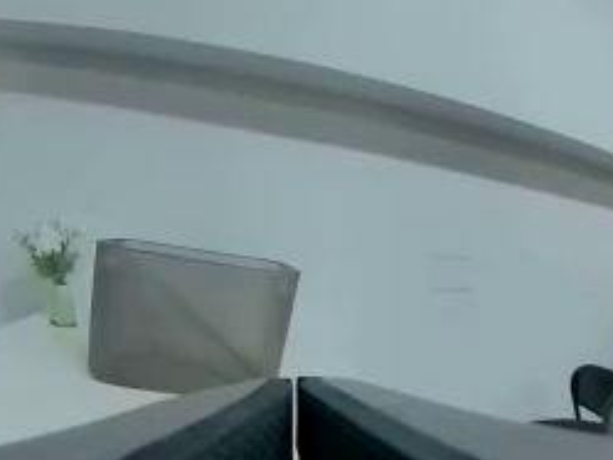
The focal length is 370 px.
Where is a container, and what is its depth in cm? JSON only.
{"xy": [190, 316], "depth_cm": 56.8}
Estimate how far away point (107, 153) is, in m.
0.924
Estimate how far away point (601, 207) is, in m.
1.211
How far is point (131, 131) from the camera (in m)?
0.941
